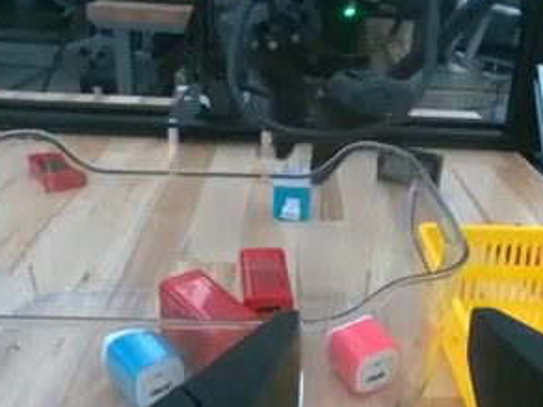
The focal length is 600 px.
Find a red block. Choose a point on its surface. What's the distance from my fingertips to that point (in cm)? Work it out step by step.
Where the fingertips would meet: at (392, 337), depth ~ 11.0 cm
Red block: at (268, 298), depth ~ 33.0 cm
Ahead = object depth - fingertip depth = 33.0 - 11.0 = 22.0 cm
Right of the fingertips ~ -4.7 cm
Down from the fingertips ~ 1.7 cm
Total distance = sqrt(ahead**2 + right**2 + down**2) = sqrt(22.0**2 + (-4.7)**2 + 1.7**2) = 22.6 cm
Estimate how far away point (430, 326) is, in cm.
26.0
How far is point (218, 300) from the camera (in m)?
0.325
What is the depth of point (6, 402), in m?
0.256
